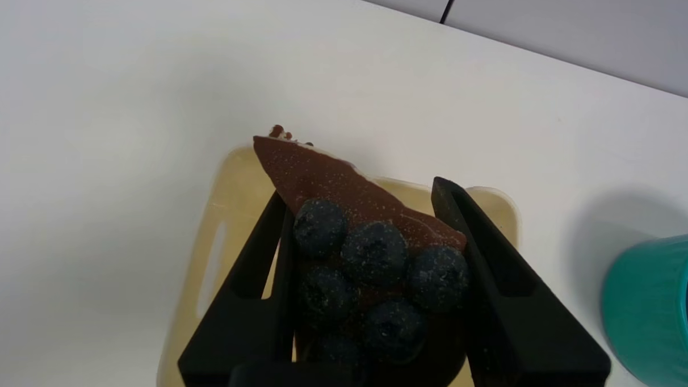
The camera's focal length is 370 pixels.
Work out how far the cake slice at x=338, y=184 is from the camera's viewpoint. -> 113 millimetres
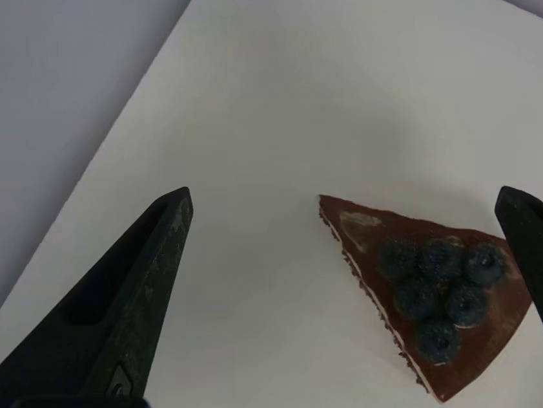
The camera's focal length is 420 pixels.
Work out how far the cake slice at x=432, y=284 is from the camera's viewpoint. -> 145 millimetres
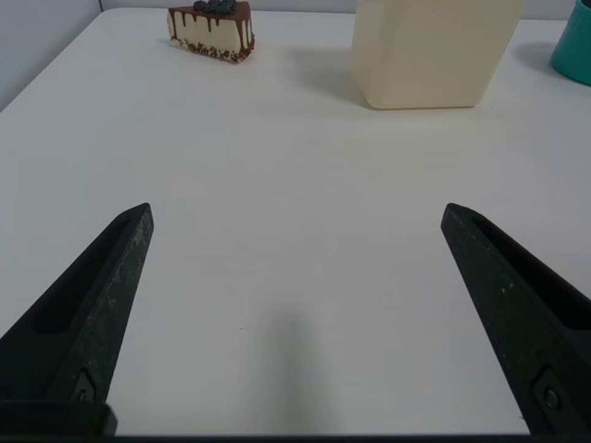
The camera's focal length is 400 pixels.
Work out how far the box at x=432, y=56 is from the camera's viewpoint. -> 339 millimetres
